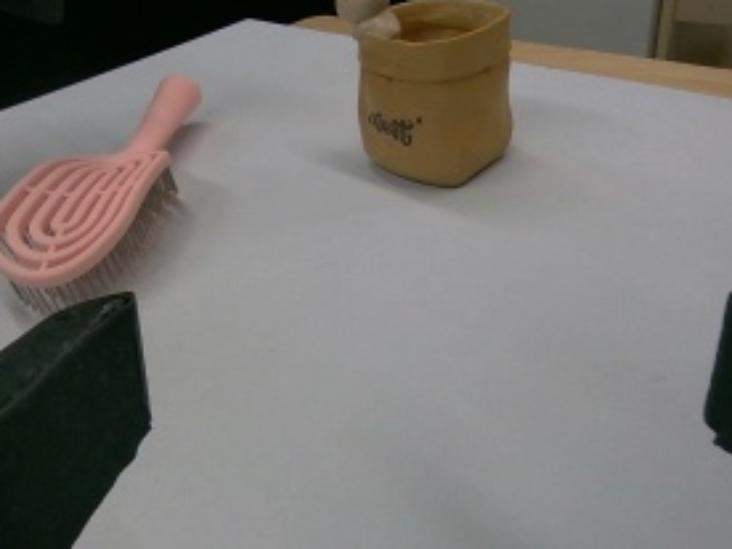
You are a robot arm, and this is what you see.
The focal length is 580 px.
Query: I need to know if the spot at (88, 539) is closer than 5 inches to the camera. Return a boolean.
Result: False
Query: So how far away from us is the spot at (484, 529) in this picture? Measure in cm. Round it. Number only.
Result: 16
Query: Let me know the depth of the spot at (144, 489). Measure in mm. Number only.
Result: 189
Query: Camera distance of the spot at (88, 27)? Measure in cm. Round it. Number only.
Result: 125
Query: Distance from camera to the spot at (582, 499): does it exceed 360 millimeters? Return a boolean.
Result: False
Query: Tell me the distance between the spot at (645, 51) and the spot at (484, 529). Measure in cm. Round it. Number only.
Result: 147
